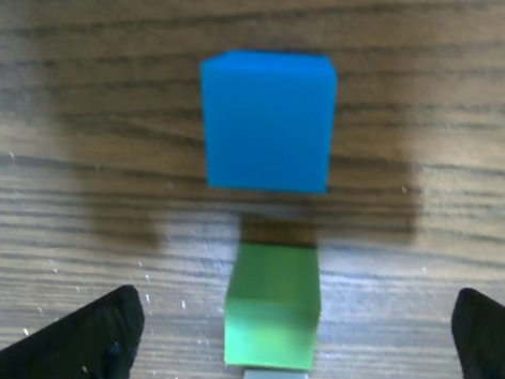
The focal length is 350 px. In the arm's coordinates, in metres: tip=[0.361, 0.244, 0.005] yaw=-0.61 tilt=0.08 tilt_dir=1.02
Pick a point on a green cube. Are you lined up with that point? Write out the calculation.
Green cube: at (273, 290)
Spot straight below the gripper: (298, 304)
Offset right in the picture ≈ -0.008 m
Offset up in the picture ≈ 0.006 m
Picture right, in the arm's axes = (cos(yaw), sin(yaw)) = (cos(-0.61), sin(-0.61)) = (0.820, -0.573)
Picture up, in the arm's axes = (-sin(yaw), cos(yaw)) = (0.573, 0.820)
Move = offset right * picture right + offset up * picture up = -0.008 * (0.820, -0.573) + 0.006 * (0.573, 0.820) = (-0.003, 0.010) m
Target = tip + move = (0.361, 0.244) + (-0.003, 0.010) = (0.358, 0.254) m
Distance to move = sqrt((-0.003)^2 + 0.010^2) = 0.010 m
Lined up (within 0.02 m)? 0.010 < 0.02, so yes
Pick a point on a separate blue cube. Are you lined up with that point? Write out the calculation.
Separate blue cube: at (269, 90)
Spot straight below the gripper: (298, 304)
Offset right in the picture ≈ -0.007 m
Offset up in the picture ≈ 0.059 m
Picture right, in the arm's axes = (cos(yaw), sin(yaw)) = (cos(-0.61), sin(-0.61)) = (0.820, -0.573)
Picture up, in the arm's axes = (-sin(yaw), cos(yaw)) = (0.573, 0.820)
Move = offset right * picture right + offset up * picture up = -0.007 * (0.820, -0.573) + 0.059 * (0.573, 0.820) = (0.028, 0.052) m
Target = tip + move = (0.361, 0.244) + (0.028, 0.052) = (0.389, 0.296) m
Distance to move = sqrt(0.028^2 + 0.052^2) = 0.059 m
Lined up (within 0.02 m)? 0.059 >= 0.02, so no
